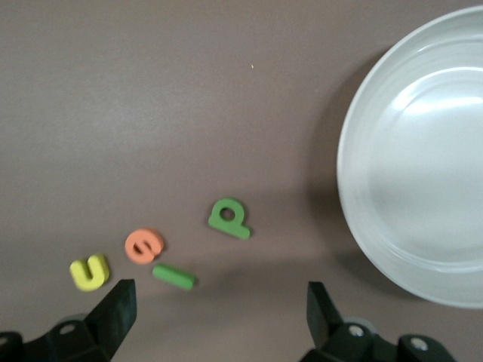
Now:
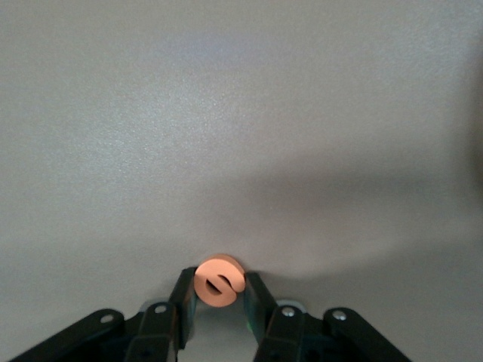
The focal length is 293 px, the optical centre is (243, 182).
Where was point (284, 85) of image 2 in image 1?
[193, 118]
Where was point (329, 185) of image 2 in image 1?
[216, 189]
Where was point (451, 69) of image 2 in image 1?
[300, 123]
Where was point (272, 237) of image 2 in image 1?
[174, 219]
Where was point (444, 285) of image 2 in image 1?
[284, 262]
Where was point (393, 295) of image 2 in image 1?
[251, 266]
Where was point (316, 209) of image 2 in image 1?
[206, 203]
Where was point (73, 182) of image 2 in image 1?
[36, 165]
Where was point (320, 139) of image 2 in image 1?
[213, 157]
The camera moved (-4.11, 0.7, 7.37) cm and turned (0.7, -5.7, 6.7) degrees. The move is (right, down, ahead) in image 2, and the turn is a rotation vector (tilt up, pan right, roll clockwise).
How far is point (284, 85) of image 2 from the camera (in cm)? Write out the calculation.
In image 1: (193, 118)
Lens distortion: small
Without the rotation = (193, 118) rotated by (-0.7, 5.7, -6.7) degrees = (216, 127)
Parallax in x = 216 - 284 = -68 px
Pixels from centre = 216 - 243 = -27 px
Depth = (focal length * move right - pixels from centre * move ahead) / parallax = (293 * (-4.11) - (-27) * 7.37) / (-68) = (-1204.23 - (-198.99)) / (-68) = -1005.24 / (-68) = 14.8 cm
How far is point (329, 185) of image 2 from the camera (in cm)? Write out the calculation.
In image 1: (216, 189)
Lens distortion: small
Without the rotation = (216, 189) rotated by (-0.7, 5.7, -6.7) degrees = (246, 194)
Parallax in x = 246 - 329 = -83 px
Pixels from centre = 246 - 243 = 3 px
Depth = (focal length * move right - pixels from centre * move ahead) / parallax = (293 * (-4.11) - 3 * 7.37) / (-83) = (-1204.23 - 22.11) / (-83) = -1226.34 / (-83) = 14.8 cm
